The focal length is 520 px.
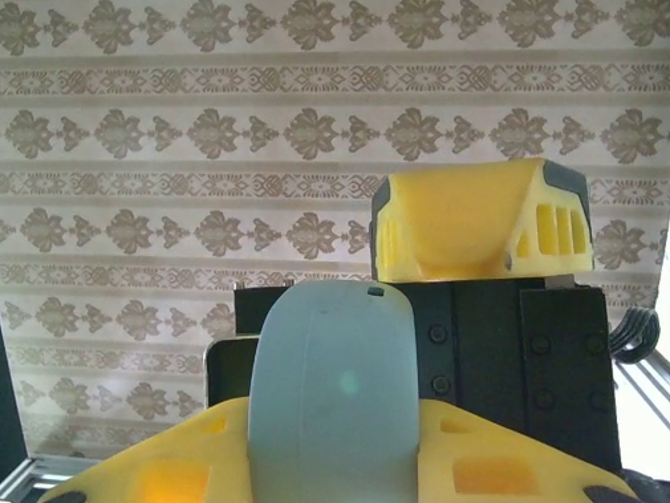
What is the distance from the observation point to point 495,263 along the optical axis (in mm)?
111

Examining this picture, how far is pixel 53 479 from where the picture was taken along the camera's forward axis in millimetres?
871

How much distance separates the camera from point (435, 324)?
168 mm

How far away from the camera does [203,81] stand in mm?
684

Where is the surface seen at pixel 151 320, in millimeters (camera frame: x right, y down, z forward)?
(-282, 106, 796)

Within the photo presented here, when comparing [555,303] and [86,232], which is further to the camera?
[86,232]

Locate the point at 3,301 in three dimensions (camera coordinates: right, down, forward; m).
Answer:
(-0.532, 0.081, 0.820)

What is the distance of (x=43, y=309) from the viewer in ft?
2.671

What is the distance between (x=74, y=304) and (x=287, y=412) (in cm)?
83.1

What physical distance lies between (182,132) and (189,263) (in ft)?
0.626

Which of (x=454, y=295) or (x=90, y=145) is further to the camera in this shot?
(x=90, y=145)

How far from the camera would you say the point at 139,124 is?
27.96 inches

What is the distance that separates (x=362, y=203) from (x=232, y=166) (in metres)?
0.187

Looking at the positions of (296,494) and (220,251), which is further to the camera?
(220,251)

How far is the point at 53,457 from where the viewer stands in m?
0.898

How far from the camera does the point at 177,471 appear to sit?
2.74 inches

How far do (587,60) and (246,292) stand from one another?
0.611 meters

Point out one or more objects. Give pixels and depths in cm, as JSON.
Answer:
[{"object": "case", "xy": [331, 424], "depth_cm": 7.7}]
